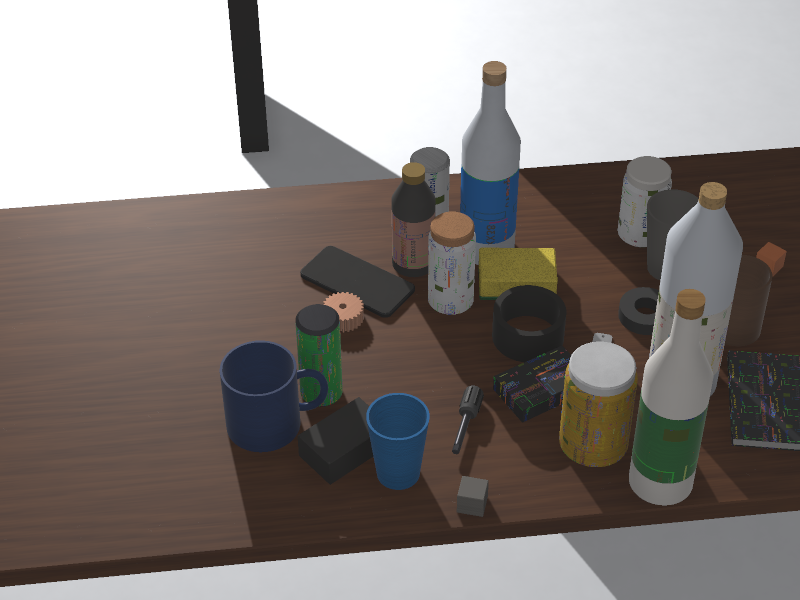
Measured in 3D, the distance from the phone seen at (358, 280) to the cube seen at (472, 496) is 1.4 feet.
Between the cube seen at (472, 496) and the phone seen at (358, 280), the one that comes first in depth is the cube.
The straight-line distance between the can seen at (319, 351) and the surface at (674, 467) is 1.4 feet.
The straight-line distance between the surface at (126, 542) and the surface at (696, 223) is 2.5 feet.
